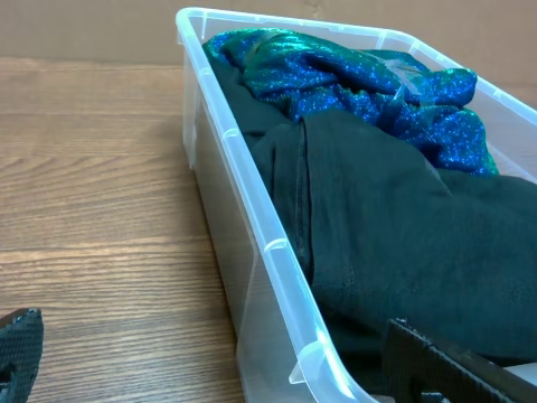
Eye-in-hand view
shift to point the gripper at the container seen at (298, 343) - right by 2.7 cm and down by 1.8 cm
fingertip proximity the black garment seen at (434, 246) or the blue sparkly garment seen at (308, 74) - the black garment
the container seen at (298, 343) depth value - 11.4 cm
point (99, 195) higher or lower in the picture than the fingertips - higher
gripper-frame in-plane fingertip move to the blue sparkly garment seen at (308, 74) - right by 6.3 cm and up by 4.2 cm
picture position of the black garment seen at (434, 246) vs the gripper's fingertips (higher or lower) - higher
